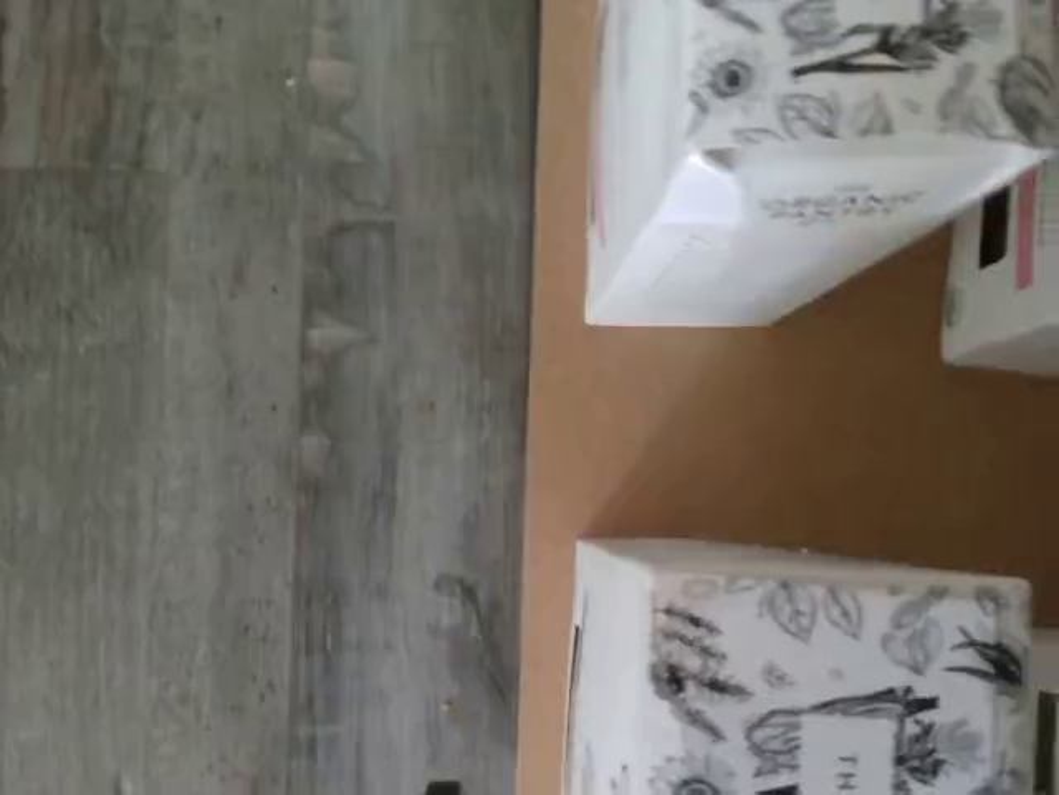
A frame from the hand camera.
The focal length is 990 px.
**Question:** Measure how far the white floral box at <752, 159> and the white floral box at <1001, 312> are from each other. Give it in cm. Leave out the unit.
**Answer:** 17.5

